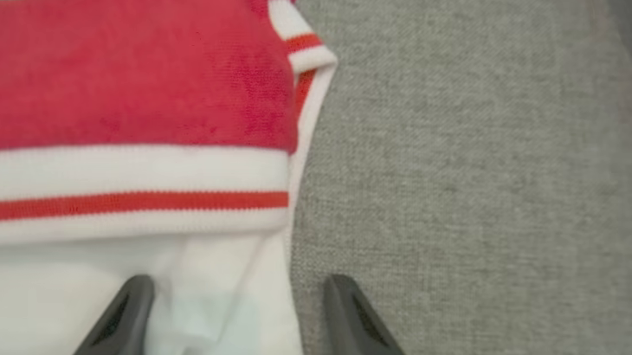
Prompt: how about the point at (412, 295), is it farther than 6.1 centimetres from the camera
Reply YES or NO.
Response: YES.

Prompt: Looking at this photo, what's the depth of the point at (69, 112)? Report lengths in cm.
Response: 8.5

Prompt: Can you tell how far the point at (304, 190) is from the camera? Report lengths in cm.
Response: 10.5

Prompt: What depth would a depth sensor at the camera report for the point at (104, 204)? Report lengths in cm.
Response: 8.0

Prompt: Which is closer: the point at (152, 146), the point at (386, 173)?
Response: point at (152, 146)

